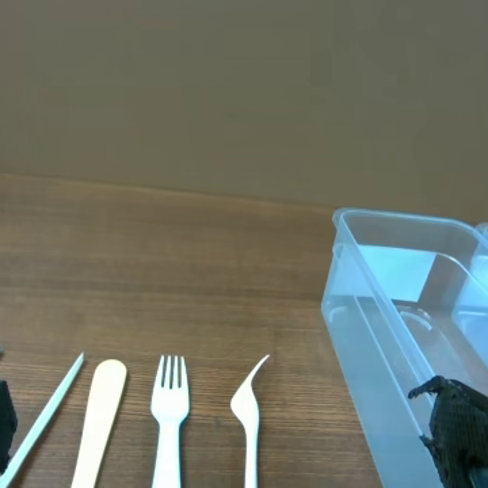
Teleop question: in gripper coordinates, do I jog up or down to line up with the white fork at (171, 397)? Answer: down
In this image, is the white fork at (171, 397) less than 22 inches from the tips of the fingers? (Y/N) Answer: Y
